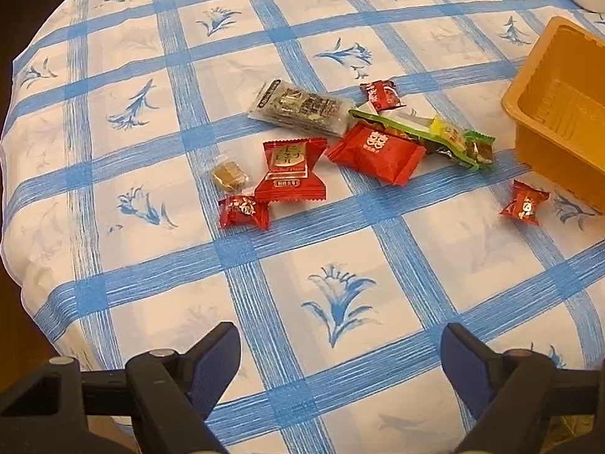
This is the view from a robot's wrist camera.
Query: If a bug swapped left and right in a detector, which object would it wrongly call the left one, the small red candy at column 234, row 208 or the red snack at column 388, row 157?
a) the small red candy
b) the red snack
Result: b
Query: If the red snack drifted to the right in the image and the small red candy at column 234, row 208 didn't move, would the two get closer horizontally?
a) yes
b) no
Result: b
